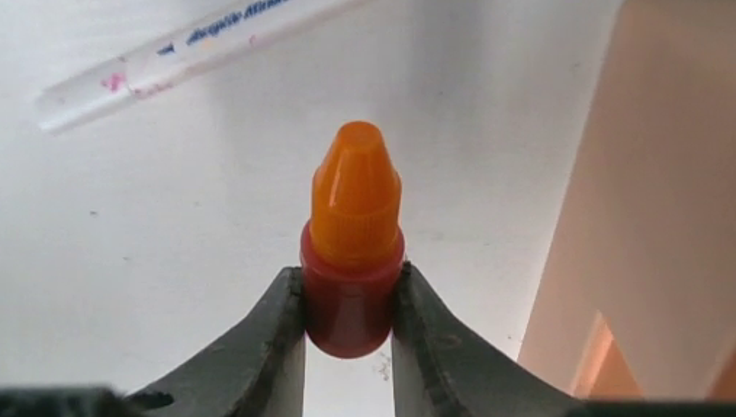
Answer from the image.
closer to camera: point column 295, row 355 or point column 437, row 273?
Point column 295, row 355.

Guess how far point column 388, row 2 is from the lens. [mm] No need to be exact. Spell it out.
One hundred seventy-three millimetres.

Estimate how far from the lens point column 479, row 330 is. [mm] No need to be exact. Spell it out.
Two hundred fifty-two millimetres.

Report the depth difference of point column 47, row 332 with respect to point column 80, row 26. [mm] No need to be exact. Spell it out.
Sixty-five millimetres.

